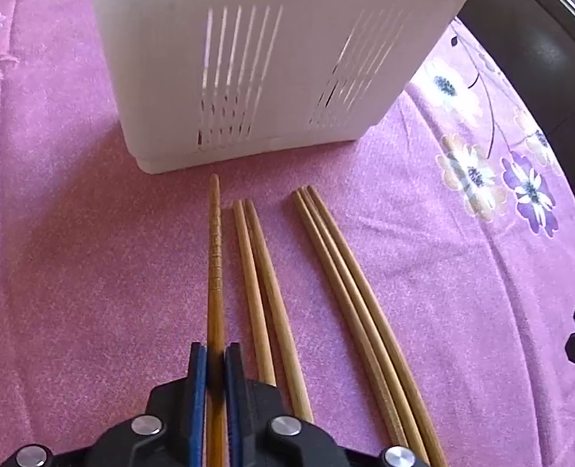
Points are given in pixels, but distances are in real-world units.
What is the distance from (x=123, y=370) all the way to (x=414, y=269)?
0.151 meters

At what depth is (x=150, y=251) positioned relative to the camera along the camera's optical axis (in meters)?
0.155

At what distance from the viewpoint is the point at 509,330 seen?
194 millimetres

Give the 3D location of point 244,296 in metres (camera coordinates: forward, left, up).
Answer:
(0.158, 0.019, -0.028)

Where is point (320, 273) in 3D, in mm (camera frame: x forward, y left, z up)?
(173, -16, -18)

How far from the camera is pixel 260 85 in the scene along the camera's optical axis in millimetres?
132

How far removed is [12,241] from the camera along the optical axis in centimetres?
13.8

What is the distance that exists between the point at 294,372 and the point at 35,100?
0.207m

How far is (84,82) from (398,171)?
0.634 feet

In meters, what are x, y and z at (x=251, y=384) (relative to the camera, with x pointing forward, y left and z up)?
(0.094, 0.009, -0.041)

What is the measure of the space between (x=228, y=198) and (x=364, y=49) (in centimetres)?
9.4

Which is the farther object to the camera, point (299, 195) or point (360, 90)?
point (299, 195)

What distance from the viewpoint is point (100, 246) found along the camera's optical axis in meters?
0.149

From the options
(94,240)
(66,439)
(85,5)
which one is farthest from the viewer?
(85,5)

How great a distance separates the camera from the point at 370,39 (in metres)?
0.125

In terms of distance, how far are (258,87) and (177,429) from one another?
119 millimetres

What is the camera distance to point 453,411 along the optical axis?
16.5cm

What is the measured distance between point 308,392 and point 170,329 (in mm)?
67

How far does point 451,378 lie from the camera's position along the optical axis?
0.171m

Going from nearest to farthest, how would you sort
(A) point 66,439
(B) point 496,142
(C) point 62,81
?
(A) point 66,439 → (C) point 62,81 → (B) point 496,142

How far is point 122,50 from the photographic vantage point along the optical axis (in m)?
0.092

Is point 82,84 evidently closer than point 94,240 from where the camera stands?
No

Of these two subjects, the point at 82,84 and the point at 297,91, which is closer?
the point at 297,91
